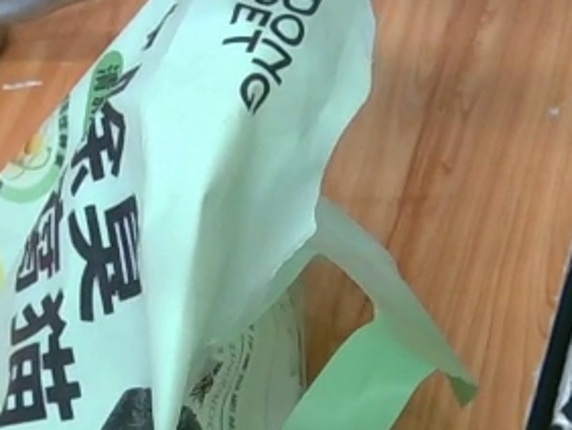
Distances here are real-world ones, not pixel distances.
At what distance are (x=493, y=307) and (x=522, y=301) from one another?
10 mm

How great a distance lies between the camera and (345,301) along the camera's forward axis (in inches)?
12.66

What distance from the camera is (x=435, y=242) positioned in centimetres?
33.1

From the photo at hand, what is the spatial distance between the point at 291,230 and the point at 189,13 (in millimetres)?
46

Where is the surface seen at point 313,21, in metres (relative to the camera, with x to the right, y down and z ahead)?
(0.005, -0.037, 0.160)

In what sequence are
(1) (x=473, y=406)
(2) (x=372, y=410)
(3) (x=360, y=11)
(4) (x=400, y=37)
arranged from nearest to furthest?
(3) (x=360, y=11) → (2) (x=372, y=410) → (1) (x=473, y=406) → (4) (x=400, y=37)

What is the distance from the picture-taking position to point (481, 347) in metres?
0.306

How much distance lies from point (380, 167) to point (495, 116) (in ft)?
0.166

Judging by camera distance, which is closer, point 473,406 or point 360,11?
point 360,11

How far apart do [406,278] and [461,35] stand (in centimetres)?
11.9

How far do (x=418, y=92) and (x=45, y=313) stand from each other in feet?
0.791

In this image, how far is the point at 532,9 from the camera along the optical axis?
37.5 cm

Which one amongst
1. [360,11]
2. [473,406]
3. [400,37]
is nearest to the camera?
[360,11]

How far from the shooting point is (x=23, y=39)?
1.508 ft

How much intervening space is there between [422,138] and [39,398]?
23.3 cm

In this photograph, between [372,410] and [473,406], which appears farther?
[473,406]

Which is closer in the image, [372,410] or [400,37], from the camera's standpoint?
[372,410]

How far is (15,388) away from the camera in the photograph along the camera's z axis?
0.556ft

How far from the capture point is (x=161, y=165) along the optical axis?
145mm

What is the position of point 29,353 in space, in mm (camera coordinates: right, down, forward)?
(-57, 31, 168)

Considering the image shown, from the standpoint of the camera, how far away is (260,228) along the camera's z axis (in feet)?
0.497

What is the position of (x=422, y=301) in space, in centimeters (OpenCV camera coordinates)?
(5.3, 3.5, 32.1)

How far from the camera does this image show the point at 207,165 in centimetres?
14.2
